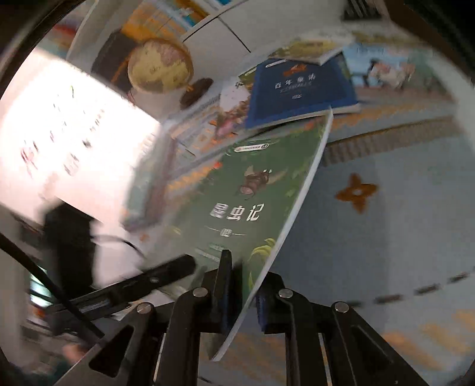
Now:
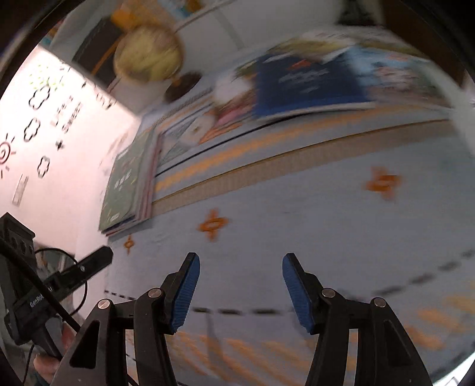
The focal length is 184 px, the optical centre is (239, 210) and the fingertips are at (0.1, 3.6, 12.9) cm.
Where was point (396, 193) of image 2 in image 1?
[368, 203]
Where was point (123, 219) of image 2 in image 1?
[140, 217]
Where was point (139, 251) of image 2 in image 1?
[151, 245]
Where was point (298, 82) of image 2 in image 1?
[292, 87]
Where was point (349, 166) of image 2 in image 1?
[325, 174]
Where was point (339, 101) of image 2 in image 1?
[327, 107]
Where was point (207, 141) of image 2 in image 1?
[210, 150]
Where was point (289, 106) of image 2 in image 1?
[278, 115]
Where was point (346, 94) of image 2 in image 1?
[336, 98]
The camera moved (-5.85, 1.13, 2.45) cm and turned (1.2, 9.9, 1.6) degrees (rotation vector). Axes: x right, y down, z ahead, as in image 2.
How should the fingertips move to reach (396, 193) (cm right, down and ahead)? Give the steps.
Match in image 1: (368, 203)
Lens distortion: too large to triangulate
Depth ≈ 13.2 cm
Right of the camera ≈ 15.6 cm
Down from the camera ≈ -1.7 cm
From the fingertips = (right, down, depth) - fingertips = (15.6, -1.7, 13.2) - (0.1, 3.6, 12.9) = (15.5, -5.3, 0.3) cm
Between the fingers? no
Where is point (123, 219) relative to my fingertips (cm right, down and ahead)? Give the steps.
Match in image 1: (140, 217)
Lens distortion: too large to triangulate
Depth ≈ 29.0 cm
Right of the camera ≈ -21.4 cm
Down from the camera ≈ 1.7 cm
From the fingertips = (right, down, depth) - fingertips = (-21.4, 1.7, 29.0) - (0.1, 3.6, 12.9) = (-21.5, -1.9, 16.1) cm
Between the fingers? no
